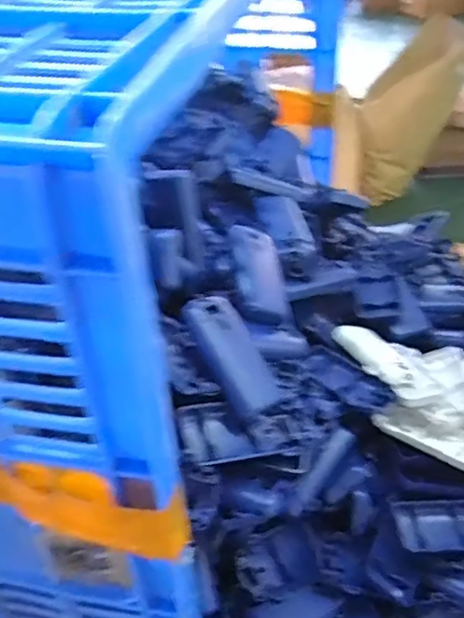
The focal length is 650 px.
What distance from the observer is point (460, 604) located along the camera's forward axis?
487 mm

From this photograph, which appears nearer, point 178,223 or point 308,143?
point 178,223

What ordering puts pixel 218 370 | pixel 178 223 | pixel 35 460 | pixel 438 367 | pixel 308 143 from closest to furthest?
pixel 35 460
pixel 218 370
pixel 178 223
pixel 438 367
pixel 308 143

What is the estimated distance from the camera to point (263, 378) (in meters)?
0.47

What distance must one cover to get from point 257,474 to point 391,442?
0.17 m

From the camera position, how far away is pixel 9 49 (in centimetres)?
31.6

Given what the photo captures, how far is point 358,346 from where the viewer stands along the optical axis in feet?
1.98

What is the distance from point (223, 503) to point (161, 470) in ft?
0.49

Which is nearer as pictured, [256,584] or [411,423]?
[256,584]

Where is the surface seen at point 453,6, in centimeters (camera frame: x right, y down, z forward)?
(84.3, -114.4, 255.6)

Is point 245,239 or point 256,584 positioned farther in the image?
point 245,239

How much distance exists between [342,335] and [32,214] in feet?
1.42

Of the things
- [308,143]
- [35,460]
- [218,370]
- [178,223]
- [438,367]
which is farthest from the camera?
[308,143]

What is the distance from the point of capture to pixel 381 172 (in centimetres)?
227.3

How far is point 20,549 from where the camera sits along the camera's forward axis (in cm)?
38.7

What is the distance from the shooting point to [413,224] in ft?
2.95

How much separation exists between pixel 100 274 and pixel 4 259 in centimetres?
3.9

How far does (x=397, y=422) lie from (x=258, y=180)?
27.7 centimetres

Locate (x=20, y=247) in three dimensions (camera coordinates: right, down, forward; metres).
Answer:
(-0.078, -0.022, 0.239)

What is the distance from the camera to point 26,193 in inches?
8.93

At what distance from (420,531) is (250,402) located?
0.604 ft

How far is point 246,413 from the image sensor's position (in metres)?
0.46

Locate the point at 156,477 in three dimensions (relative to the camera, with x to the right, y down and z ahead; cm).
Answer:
(-3.5, 7.8, 29.4)
